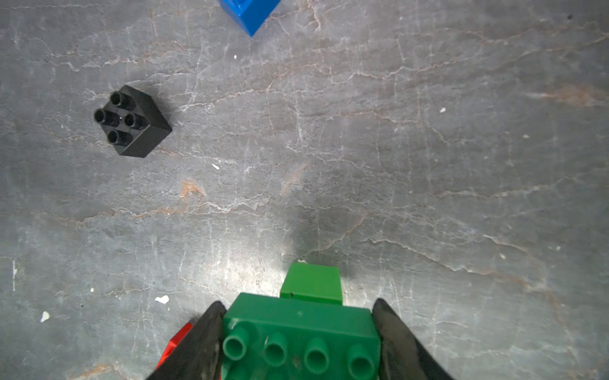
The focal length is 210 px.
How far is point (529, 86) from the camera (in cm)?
12.0
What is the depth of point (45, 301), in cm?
18.1
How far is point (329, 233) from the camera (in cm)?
14.1
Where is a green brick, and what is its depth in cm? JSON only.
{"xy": [292, 339], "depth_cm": 8.4}
